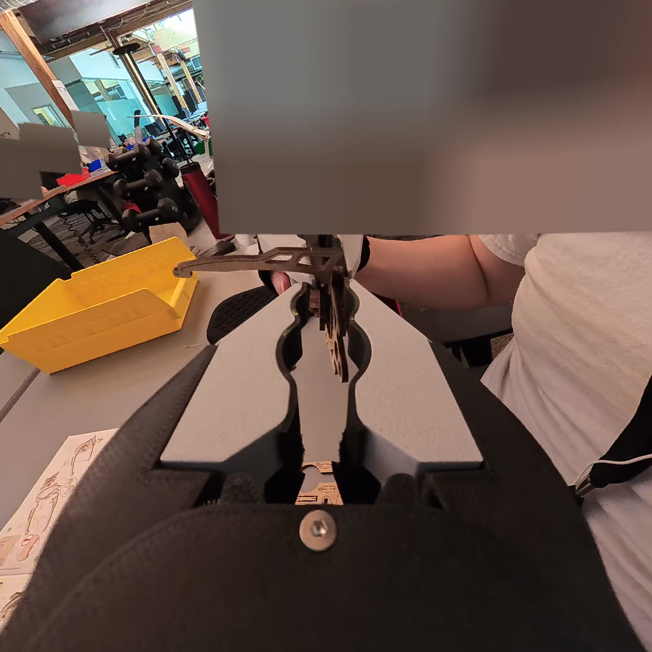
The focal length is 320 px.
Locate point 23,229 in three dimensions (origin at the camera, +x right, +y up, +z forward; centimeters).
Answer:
(-218.6, 71.1, 226.3)

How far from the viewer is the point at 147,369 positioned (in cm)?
51.3

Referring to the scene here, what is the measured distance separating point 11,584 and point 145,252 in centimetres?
54.7

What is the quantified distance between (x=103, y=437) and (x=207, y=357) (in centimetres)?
44.6

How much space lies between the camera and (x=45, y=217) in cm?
246.4

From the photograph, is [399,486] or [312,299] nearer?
[399,486]

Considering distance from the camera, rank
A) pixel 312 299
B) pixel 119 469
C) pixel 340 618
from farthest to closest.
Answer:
1. pixel 312 299
2. pixel 119 469
3. pixel 340 618

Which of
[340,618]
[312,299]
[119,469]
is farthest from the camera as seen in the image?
[312,299]

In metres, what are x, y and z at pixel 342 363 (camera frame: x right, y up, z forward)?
(0.009, -0.018, 0.158)

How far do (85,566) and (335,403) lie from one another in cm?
31.5

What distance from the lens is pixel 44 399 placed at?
53.2 centimetres

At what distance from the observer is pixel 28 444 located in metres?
0.460

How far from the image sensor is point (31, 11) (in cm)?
441.5

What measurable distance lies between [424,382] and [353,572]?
4.6 centimetres

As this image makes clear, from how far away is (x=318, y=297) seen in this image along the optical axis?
164 mm

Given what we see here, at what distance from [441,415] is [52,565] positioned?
2.96 inches

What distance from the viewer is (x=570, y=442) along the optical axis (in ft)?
0.758

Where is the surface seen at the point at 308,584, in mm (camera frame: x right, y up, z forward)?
(-2, -36, 46)

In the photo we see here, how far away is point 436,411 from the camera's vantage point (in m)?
0.075

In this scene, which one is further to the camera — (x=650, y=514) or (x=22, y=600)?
(x=650, y=514)

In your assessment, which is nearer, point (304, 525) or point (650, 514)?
point (304, 525)

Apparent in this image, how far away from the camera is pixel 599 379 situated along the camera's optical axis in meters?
0.208
